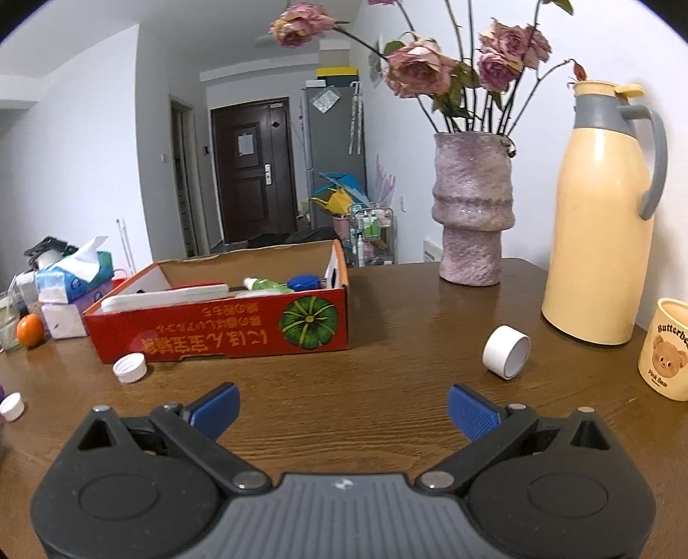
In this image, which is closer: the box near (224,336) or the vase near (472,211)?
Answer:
The box.
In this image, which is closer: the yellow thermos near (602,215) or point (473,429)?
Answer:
Point (473,429).
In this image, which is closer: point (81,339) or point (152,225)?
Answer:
Point (81,339).
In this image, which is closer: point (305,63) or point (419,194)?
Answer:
Point (419,194).
